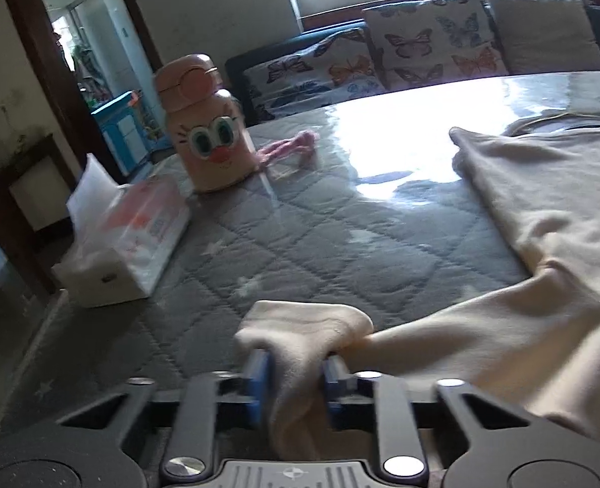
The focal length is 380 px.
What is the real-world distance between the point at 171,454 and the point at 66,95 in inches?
108.60

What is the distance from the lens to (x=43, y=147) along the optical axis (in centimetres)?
208.2

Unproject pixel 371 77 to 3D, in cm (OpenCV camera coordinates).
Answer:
(33.2, -77.6, 161.0)

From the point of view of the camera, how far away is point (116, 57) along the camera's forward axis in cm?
342.8

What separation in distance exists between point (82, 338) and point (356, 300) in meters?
0.229

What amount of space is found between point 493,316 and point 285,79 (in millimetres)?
1710

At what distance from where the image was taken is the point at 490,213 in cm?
24.9

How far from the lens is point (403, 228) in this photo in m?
0.264

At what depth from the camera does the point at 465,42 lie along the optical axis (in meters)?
1.470

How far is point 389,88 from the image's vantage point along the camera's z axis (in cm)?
162.5

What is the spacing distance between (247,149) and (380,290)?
258 millimetres

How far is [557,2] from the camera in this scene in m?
1.283

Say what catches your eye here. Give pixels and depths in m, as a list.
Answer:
- sleeve (306, 332): 0.164 m

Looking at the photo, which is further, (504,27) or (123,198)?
(504,27)

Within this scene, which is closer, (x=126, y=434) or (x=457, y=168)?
(x=126, y=434)

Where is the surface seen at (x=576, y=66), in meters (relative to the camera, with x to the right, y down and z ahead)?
(1.371, -0.911, 1.340)

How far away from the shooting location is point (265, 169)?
0.427m

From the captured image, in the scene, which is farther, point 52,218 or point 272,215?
point 52,218
